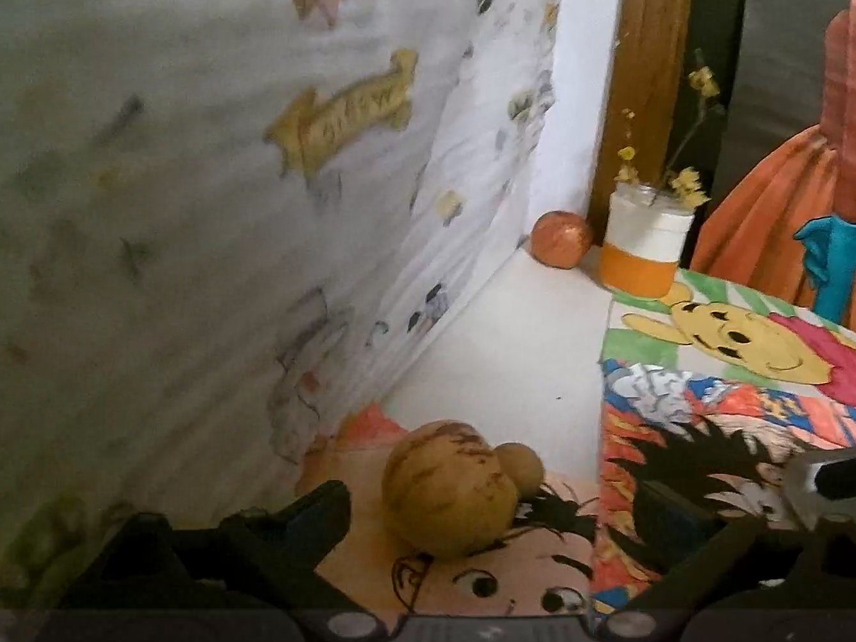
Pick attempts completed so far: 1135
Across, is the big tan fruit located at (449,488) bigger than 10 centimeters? no
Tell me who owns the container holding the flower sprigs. I can't tell who owns it from a photo.
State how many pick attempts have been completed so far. 1135 pick attempts
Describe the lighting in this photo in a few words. Dim and uneven
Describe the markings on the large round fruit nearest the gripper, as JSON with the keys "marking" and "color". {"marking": "streaks and blotches", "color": "brown"}
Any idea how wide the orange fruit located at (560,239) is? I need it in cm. 6.1
